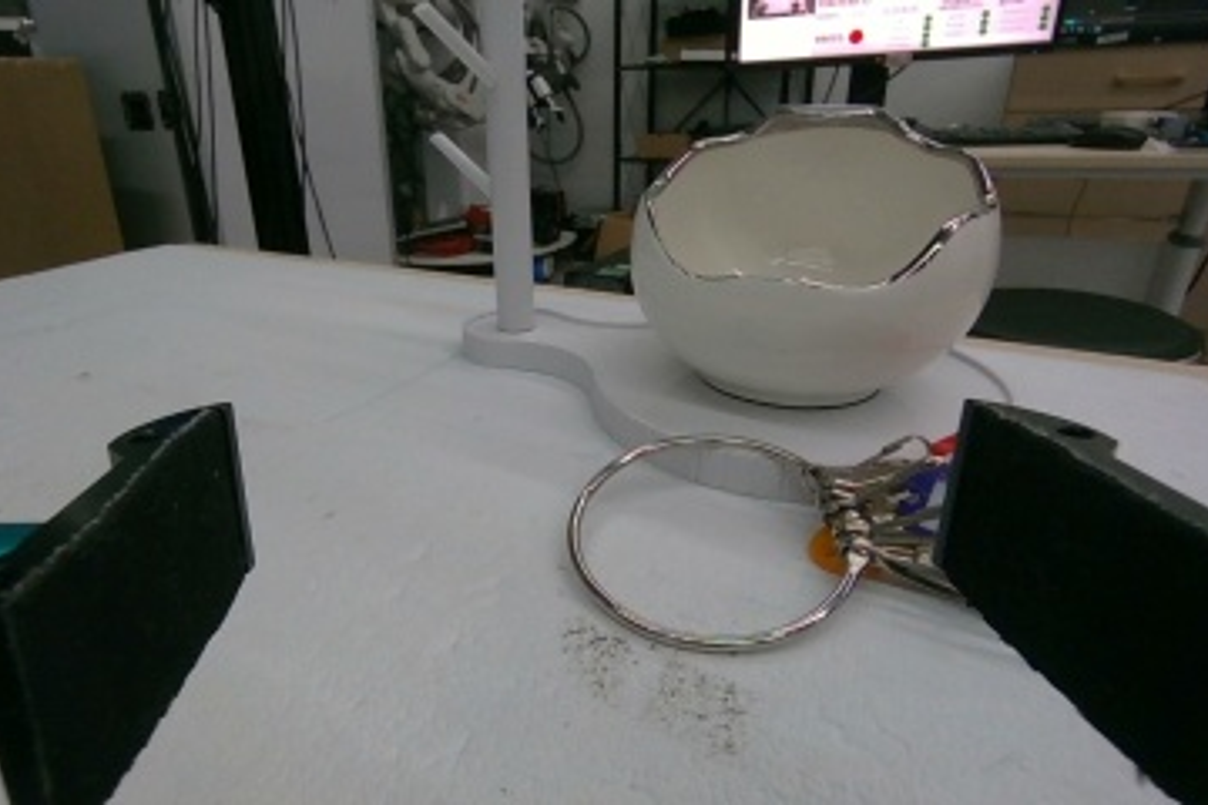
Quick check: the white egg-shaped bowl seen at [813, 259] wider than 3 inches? yep
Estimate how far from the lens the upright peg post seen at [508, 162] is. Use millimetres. approximately 350 millimetres
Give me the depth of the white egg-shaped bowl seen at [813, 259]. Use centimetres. approximately 33 centimetres
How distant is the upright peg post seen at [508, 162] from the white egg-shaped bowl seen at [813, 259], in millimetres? approximately 149 millimetres
